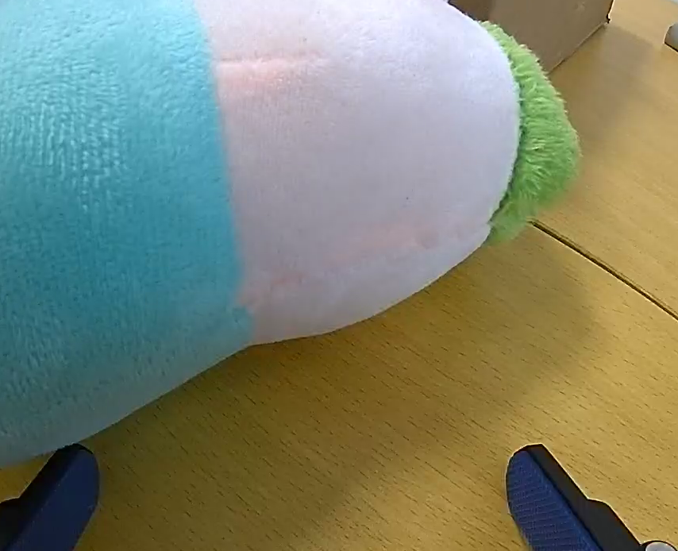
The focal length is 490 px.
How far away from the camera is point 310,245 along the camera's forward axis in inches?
3.24

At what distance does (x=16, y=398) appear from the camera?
0.060 meters

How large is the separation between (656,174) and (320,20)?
220 millimetres

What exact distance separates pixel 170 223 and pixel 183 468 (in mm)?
74

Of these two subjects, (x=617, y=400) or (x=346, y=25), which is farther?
(x=617, y=400)

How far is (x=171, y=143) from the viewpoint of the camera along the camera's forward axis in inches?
2.57

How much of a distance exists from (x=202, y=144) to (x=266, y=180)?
0.038ft

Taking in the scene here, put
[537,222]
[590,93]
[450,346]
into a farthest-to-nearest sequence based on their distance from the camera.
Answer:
[590,93]
[537,222]
[450,346]

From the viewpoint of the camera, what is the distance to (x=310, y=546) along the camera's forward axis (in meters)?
0.102

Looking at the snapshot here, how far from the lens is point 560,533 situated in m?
0.082

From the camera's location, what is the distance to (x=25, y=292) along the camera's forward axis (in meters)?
0.058

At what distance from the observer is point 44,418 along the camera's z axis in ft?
0.212

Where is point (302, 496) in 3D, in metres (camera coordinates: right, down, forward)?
(-0.008, 0.054, 0.110)

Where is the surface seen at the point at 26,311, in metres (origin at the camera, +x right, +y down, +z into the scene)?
(-0.044, 0.005, 0.058)

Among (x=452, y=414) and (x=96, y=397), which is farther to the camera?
(x=452, y=414)

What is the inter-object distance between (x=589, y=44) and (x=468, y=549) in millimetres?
379

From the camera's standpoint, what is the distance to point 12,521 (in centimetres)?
6.6

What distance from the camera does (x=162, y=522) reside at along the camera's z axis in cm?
10.3

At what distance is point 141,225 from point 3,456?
0.050m

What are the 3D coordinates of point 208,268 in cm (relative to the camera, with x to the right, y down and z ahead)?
(-2.0, -0.1, 7.4)

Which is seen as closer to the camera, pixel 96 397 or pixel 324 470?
pixel 96 397

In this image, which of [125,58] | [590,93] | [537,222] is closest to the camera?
[125,58]

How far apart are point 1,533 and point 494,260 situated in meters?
0.161
